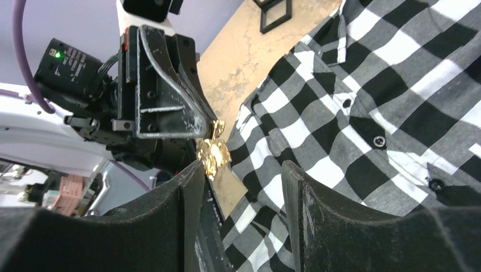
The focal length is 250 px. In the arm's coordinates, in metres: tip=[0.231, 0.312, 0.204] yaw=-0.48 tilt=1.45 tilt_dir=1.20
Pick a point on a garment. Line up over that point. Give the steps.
Garment: at (361, 110)
Going straight down, the gripper lands at: (355, 214)
Offset right in the picture: about 0.039 m
Offset up in the picture: about 0.111 m
Picture right, in the arm's axes = (cos(yaw), sin(yaw)) = (cos(-0.48), sin(-0.48)) = (0.887, -0.462)
Picture up, in the arm's axes = (-sin(yaw), cos(yaw)) = (0.462, 0.887)
Move = offset right * picture right + offset up * picture up = 0.039 * (0.887, -0.462) + 0.111 * (0.462, 0.887) = (0.086, 0.080) m
Target = tip + move = (0.231, 0.312) + (0.086, 0.080) = (0.317, 0.392) m
Distance to move = sqrt(0.086^2 + 0.080^2) = 0.117 m
Lined up to begin with (within 0.02 m)? 0.117 >= 0.02, so no
